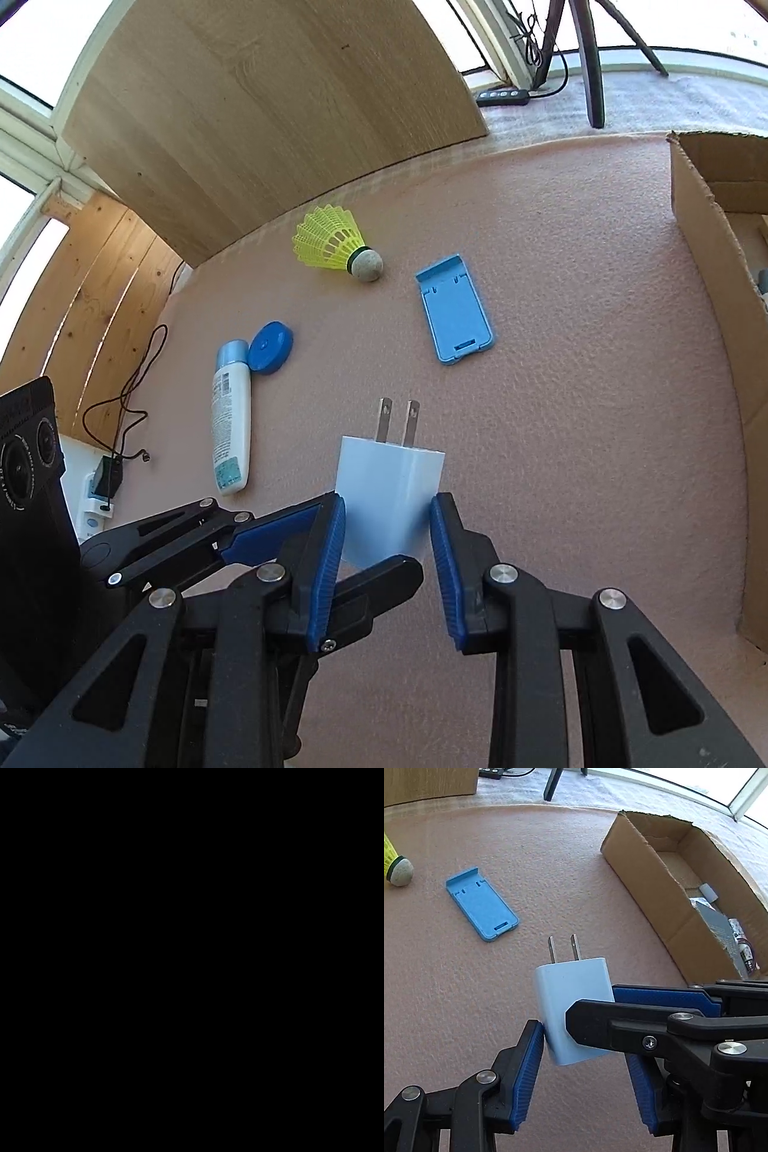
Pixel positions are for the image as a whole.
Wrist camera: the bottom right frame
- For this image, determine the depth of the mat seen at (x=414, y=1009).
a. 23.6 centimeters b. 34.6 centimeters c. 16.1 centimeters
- c
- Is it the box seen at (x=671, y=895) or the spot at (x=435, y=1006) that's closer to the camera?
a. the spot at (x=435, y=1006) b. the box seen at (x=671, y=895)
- a
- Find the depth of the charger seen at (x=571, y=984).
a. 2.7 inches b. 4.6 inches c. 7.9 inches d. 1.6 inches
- b
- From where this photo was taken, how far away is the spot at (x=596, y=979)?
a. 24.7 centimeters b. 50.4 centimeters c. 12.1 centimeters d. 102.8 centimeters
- c
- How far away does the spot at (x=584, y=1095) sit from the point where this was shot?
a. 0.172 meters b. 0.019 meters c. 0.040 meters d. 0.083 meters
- a
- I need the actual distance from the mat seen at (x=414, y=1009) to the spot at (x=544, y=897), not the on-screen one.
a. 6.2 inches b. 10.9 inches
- a
